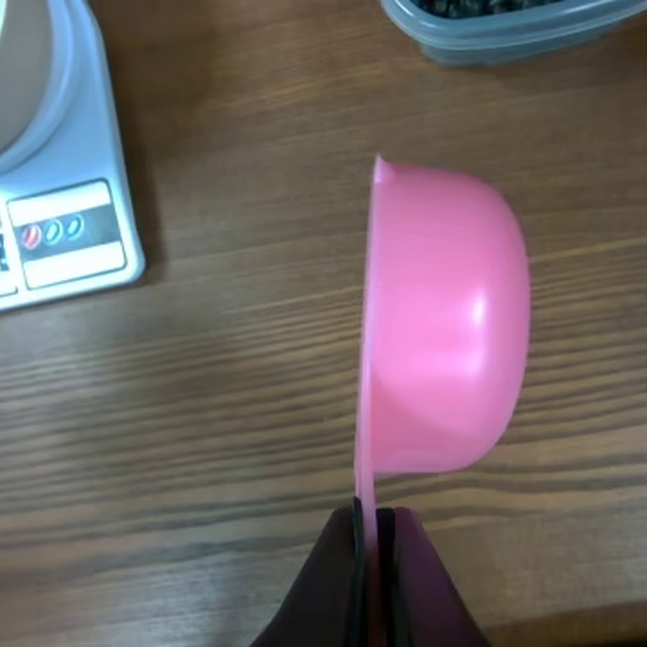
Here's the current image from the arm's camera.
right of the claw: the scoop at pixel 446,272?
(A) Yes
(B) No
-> A
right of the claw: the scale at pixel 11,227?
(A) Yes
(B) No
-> B
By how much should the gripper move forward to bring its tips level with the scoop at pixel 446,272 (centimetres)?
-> 2.0 centimetres
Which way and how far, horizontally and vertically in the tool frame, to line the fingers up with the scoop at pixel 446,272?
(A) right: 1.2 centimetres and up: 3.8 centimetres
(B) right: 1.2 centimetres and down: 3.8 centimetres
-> A
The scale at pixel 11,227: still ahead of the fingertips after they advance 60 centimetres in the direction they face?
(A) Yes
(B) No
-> B
